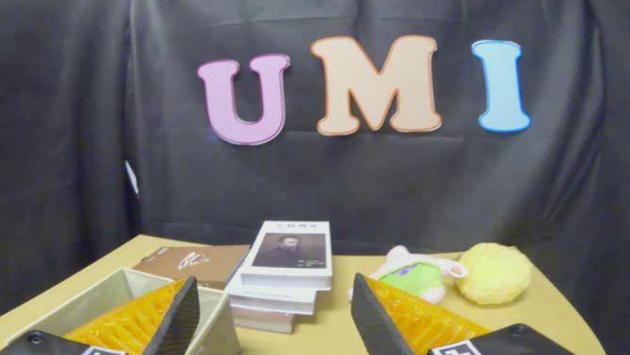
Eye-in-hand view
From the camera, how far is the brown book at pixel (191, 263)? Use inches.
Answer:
23.7 in
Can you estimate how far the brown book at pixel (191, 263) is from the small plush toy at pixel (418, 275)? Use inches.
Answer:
17.9 in
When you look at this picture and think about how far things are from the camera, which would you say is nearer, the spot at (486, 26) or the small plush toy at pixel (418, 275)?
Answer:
The small plush toy at pixel (418, 275)
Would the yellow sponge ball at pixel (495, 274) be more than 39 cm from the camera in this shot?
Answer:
Yes
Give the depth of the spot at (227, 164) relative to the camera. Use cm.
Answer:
99.0 cm
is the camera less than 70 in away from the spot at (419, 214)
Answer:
Yes
